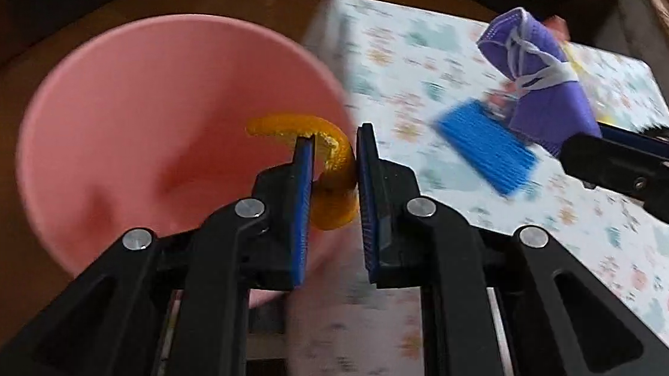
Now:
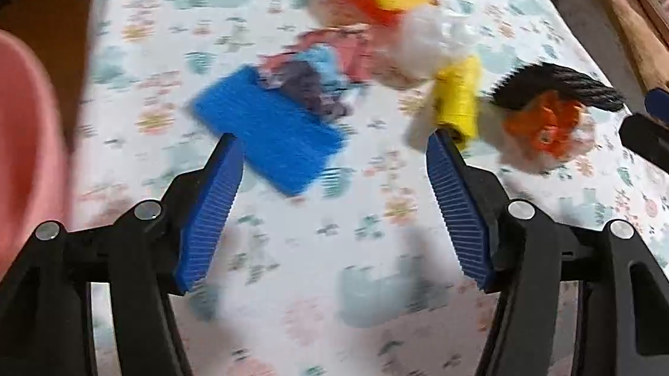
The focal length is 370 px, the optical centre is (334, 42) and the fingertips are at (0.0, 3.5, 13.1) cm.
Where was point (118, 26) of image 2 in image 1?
[364, 49]
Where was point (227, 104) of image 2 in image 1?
[465, 126]
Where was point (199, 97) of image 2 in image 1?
[442, 118]
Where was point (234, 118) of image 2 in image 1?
[470, 137]
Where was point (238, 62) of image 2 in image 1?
[464, 96]
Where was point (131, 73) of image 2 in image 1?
[381, 90]
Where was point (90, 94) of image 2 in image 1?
[354, 101]
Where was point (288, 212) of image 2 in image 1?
[504, 208]
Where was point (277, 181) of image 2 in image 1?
[497, 186]
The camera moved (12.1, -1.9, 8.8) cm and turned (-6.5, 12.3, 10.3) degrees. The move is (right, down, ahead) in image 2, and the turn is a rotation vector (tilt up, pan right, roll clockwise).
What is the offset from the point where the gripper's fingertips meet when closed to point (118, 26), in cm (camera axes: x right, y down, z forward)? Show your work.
In image 1: (364, 49)
Lens distortion: too large to triangulate
Depth ≈ 25.5 cm
Right of the camera ≈ -17.0 cm
Down from the camera ≈ -1.2 cm
Offset = (right, down, depth) − fingertips = (-17.0, -1.2, 25.5) − (0.0, 3.5, 13.1) = (-17.0, -4.7, 12.4) cm
Between the fingers? no
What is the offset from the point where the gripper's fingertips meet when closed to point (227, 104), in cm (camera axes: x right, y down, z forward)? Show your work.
In image 1: (465, 126)
Lens distortion: too large to triangulate
Depth ≈ 22.7 cm
Right of the camera ≈ -6.8 cm
Down from the camera ≈ 4.0 cm
Offset = (right, down, depth) − fingertips = (-6.8, 4.0, 22.7) − (0.0, 3.5, 13.1) = (-6.8, 0.5, 9.6) cm
Between the fingers? no
